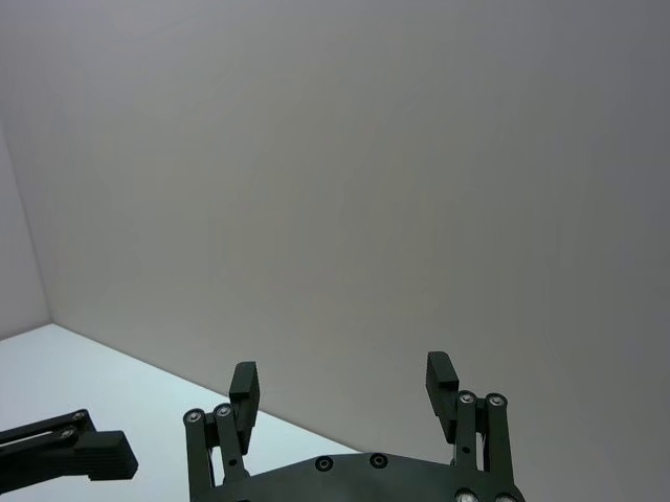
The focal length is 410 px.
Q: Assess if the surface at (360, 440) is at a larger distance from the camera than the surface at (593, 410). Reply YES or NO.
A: YES.
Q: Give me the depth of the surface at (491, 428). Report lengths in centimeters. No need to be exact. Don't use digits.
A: Thirteen centimetres.
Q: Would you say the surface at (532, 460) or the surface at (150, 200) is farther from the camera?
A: The surface at (150, 200).
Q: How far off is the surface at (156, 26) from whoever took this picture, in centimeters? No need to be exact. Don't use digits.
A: Forty centimetres.
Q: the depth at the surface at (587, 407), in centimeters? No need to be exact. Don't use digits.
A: Twenty-seven centimetres.
